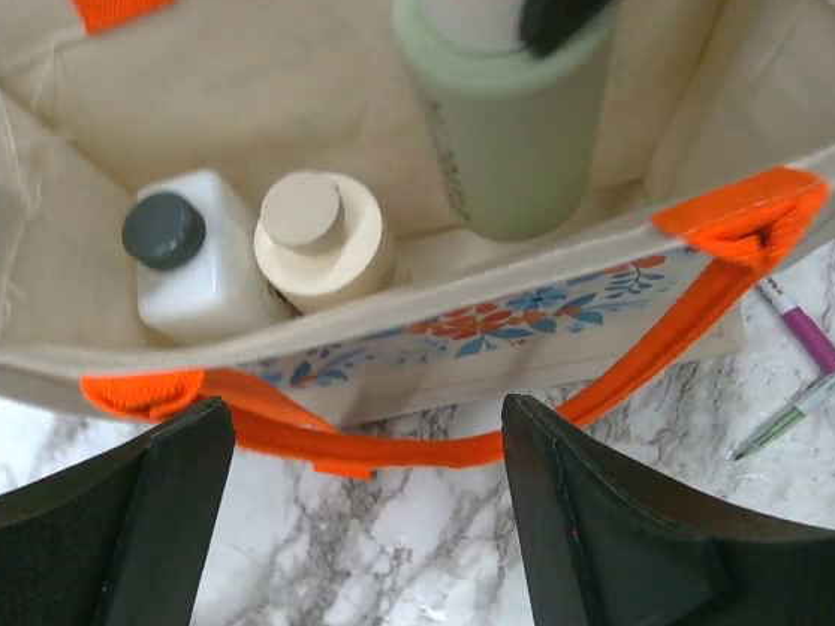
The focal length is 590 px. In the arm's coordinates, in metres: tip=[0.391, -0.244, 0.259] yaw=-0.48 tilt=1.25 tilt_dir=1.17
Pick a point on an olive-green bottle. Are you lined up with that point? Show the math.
Olive-green bottle: at (511, 114)
Going straight down, the gripper lands at: (469, 497)
Gap right in the image ~ 0.042 m
Gap up in the image ~ 0.090 m
Image right, in the arm's axes = (cos(yaw), sin(yaw)) = (cos(-0.48), sin(-0.48)) = (0.887, -0.462)
Image up, in the arm's axes = (-sin(yaw), cos(yaw)) = (0.462, 0.887)
Move = gap right * image right + gap up * image up = 0.042 * (0.887, -0.462) + 0.090 * (0.462, 0.887) = (0.079, 0.060) m
New position = tip + move = (0.391, -0.244) + (0.079, 0.060) = (0.470, -0.184) m
Distance to move = sqrt(0.079**2 + 0.060**2) = 0.099 m
Lined up (within 0.02 m)? 0.099 >= 0.02, so no
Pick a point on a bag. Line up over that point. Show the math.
Bag: at (87, 84)
Going straight down, the gripper lands at: (469, 497)
Gap right in the image ~ -0.133 m
Gap up in the image ~ 0.155 m
Image right, in the arm's axes = (cos(yaw), sin(yaw)) = (cos(-0.48), sin(-0.48)) = (0.887, -0.462)
Image up, in the arm's axes = (-sin(yaw), cos(yaw)) = (0.462, 0.887)
Move = gap right * image right + gap up * image up = -0.133 * (0.887, -0.462) + 0.155 * (0.462, 0.887) = (-0.046, 0.199) m
New position = tip + move = (0.391, -0.244) + (-0.046, 0.199) = (0.345, -0.045) m
Distance to move = sqrt((-0.046)**2 + 0.199**2) = 0.204 m
Lined up to begin with (within 0.02 m)? 0.204 >= 0.02, so no
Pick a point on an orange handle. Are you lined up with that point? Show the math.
Orange handle: at (750, 223)
Going straight down, the gripper lands at: (469, 497)
Gap right in the image ~ 0.098 m
Gap up in the image ~ 0.041 m
Image right, in the arm's axes = (cos(yaw), sin(yaw)) = (cos(-0.48), sin(-0.48)) = (0.887, -0.462)
Image up, in the arm's axes = (-sin(yaw), cos(yaw)) = (0.462, 0.887)
Move = gap right * image right + gap up * image up = 0.098 * (0.887, -0.462) + 0.041 * (0.462, 0.887) = (0.106, -0.009) m
New position = tip + move = (0.391, -0.244) + (0.106, -0.009) = (0.497, -0.253) m
Distance to move = sqrt(0.106**2 + (-0.009)**2) = 0.106 m
Lined up (within 0.02 m)? 0.106 >= 0.02, so no
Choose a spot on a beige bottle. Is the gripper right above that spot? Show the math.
Beige bottle: at (323, 246)
Going straight down, the gripper lands at: (469, 497)
Gap right in the image ~ -0.048 m
Gap up in the image ~ 0.103 m
Image right, in the arm's axes = (cos(yaw), sin(yaw)) = (cos(-0.48), sin(-0.48)) = (0.887, -0.462)
Image up, in the arm's axes = (-sin(yaw), cos(yaw)) = (0.462, 0.887)
Move = gap right * image right + gap up * image up = -0.048 * (0.887, -0.462) + 0.103 * (0.462, 0.887) = (0.005, 0.114) m
New position = tip + move = (0.391, -0.244) + (0.005, 0.114) = (0.396, -0.130) m
Distance to move = sqrt(0.005**2 + 0.114**2) = 0.114 m
Lined up (within 0.02 m)? 0.114 >= 0.02, so no
